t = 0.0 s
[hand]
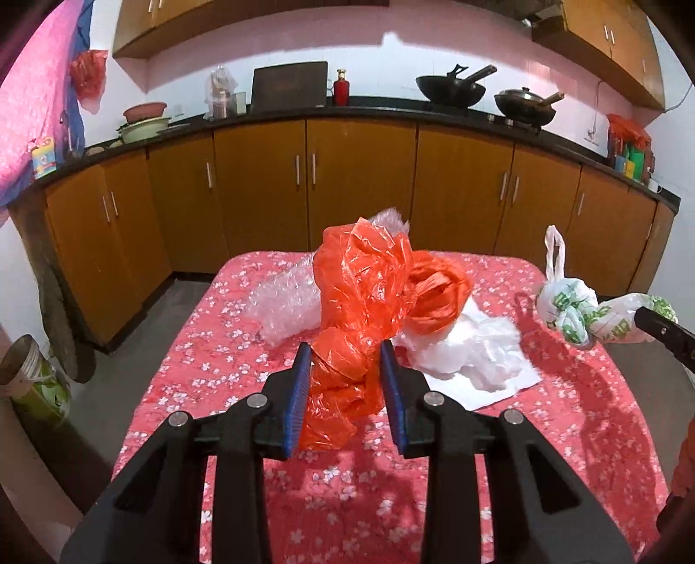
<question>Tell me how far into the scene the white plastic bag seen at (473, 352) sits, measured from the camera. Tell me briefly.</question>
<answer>21.3 cm or so.</answer>
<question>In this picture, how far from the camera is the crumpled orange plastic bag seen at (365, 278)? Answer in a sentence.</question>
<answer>The crumpled orange plastic bag seen at (365, 278) sits about 13.6 cm away.</answer>
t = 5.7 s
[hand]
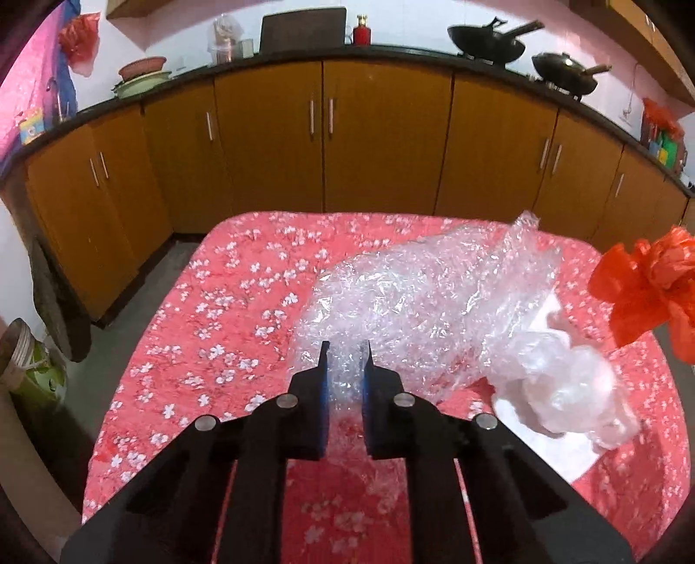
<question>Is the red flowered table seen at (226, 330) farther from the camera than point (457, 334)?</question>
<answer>Yes</answer>
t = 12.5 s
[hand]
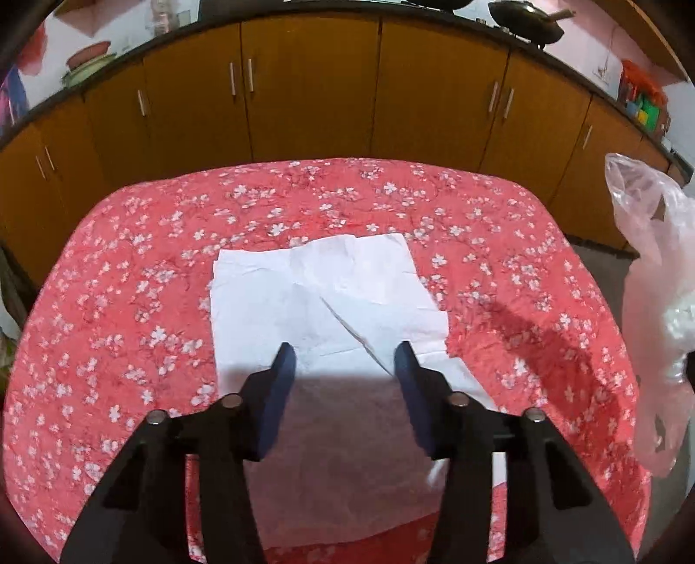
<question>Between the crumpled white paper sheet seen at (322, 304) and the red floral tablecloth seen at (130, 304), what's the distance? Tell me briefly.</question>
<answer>About 13.2 cm apart.</answer>
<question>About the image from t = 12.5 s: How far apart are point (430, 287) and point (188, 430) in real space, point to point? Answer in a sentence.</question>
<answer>I get 14.3 cm.</answer>
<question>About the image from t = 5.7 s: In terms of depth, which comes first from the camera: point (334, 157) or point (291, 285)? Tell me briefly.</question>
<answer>Point (291, 285).</answer>
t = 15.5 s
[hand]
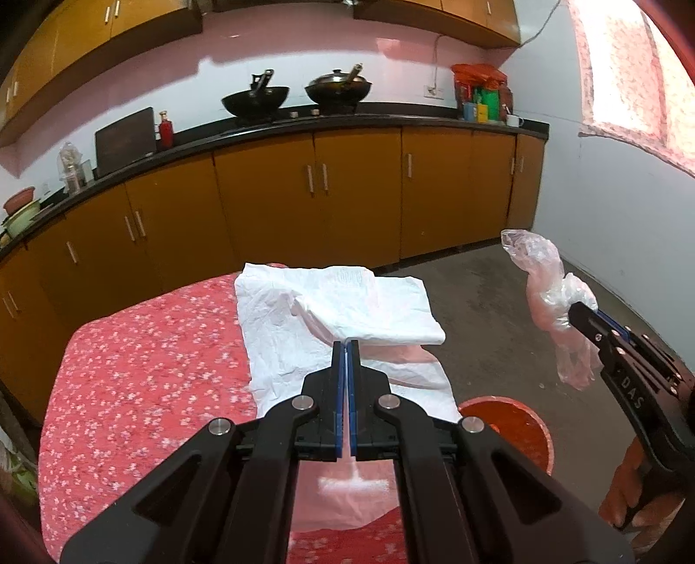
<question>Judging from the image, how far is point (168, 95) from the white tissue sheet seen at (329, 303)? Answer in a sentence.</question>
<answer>They're about 162.1 cm apart.</answer>
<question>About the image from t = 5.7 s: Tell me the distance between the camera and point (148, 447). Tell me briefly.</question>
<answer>Estimated at 10.6 cm.</answer>
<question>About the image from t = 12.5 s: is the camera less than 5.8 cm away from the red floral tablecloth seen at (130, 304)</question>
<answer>No</answer>
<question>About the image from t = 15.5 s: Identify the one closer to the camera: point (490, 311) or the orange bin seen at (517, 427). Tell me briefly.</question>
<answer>Going with the orange bin seen at (517, 427).</answer>
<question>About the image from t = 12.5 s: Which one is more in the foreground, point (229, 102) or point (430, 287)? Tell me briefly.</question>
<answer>Point (430, 287), I think.</answer>
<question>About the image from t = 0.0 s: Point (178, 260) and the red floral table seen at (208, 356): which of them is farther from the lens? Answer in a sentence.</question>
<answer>That's point (178, 260).</answer>
